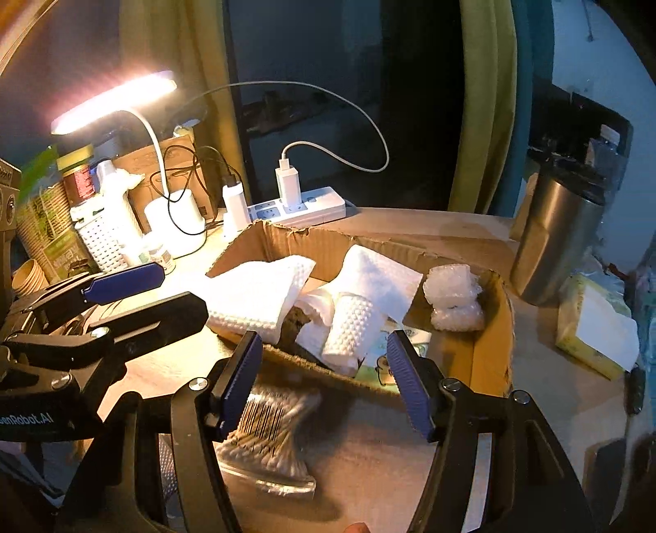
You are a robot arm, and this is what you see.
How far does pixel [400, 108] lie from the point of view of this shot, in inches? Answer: The camera is 25.1 inches from pixel [400, 108].
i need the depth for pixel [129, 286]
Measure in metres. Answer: Around 0.130 metres.
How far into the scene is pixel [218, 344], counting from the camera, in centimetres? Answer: I'd estimate 24.1 centimetres.
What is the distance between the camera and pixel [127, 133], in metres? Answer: Its depth is about 0.374 metres.
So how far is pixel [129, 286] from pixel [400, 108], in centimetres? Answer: Straight line: 80.3 centimetres.
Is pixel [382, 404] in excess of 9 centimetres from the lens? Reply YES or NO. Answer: YES
